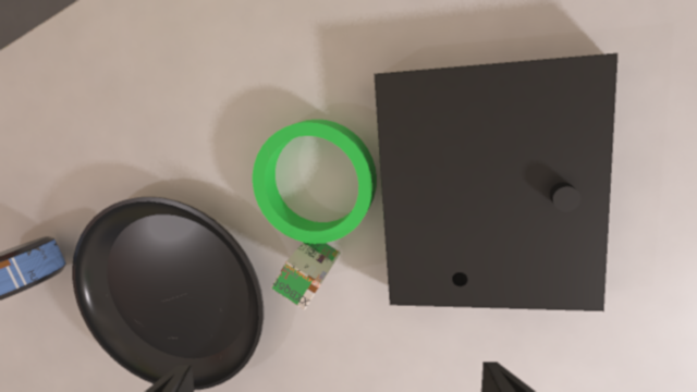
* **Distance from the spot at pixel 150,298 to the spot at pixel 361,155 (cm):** 25.5
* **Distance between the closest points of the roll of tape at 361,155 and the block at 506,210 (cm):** 0.8
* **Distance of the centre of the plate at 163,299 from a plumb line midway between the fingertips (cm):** 24.1
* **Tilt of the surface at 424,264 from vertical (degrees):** 90
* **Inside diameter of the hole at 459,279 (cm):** 1.2
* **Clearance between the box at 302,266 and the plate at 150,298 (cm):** 3.0
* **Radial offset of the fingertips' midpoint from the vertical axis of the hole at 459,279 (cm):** 7.3
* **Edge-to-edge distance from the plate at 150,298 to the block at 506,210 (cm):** 11.0
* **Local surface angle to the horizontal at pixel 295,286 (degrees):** 0
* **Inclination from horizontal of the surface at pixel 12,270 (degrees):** 55
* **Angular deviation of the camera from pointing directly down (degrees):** 20
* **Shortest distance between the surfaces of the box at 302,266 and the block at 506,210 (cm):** 4.3
